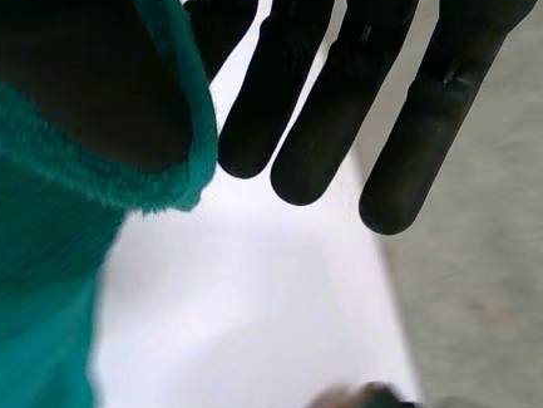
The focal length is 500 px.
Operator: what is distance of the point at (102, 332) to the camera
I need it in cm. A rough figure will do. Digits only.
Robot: 29
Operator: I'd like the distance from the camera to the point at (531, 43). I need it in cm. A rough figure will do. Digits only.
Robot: 61
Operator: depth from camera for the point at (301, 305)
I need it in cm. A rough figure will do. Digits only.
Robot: 49
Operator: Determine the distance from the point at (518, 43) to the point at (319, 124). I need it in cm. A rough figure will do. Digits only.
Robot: 59
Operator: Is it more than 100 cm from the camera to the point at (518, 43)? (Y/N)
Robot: N.
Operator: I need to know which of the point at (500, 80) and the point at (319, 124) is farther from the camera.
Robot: point at (500, 80)
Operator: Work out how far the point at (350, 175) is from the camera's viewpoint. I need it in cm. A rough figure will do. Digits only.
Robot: 70
